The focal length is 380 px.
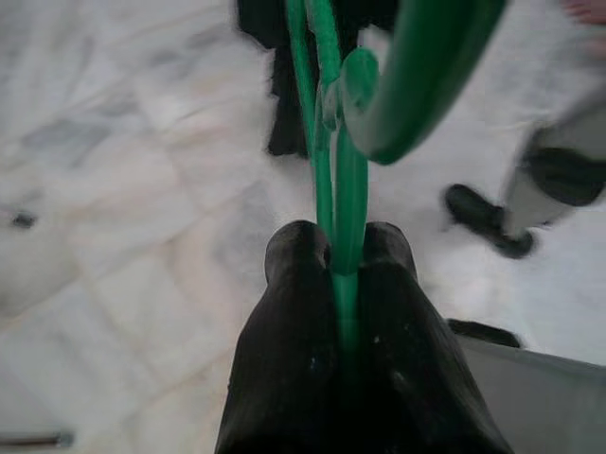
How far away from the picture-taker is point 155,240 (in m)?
0.759

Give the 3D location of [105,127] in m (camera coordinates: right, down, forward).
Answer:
(-0.428, -0.214, 0.796)

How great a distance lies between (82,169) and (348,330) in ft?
2.884

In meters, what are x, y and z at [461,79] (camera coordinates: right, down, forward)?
(0.027, -0.026, 0.066)

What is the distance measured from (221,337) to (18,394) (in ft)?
1.423

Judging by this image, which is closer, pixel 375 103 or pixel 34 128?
pixel 375 103

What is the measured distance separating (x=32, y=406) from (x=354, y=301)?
0.944 meters

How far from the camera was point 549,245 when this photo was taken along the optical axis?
2.327 ft

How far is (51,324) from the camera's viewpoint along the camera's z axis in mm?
759

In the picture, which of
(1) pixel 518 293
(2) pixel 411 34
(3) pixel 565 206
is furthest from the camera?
(1) pixel 518 293

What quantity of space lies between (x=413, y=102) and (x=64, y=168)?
90.3 centimetres

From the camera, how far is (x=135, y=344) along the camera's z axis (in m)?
0.730

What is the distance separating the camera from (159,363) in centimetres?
72.2

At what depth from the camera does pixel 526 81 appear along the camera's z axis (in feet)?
2.609

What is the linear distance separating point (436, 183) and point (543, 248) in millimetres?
228

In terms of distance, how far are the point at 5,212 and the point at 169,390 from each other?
482mm

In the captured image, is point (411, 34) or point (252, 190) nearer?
point (411, 34)

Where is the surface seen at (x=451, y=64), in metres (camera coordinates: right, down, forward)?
(0.024, -0.027, 0.062)

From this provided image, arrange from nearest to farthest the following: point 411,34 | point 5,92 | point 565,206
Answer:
point 411,34 → point 565,206 → point 5,92

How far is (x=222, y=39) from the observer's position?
810 millimetres

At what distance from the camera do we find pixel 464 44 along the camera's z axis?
0.198 feet

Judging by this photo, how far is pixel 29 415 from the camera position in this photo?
74.9 centimetres

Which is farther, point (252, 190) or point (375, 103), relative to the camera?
point (252, 190)
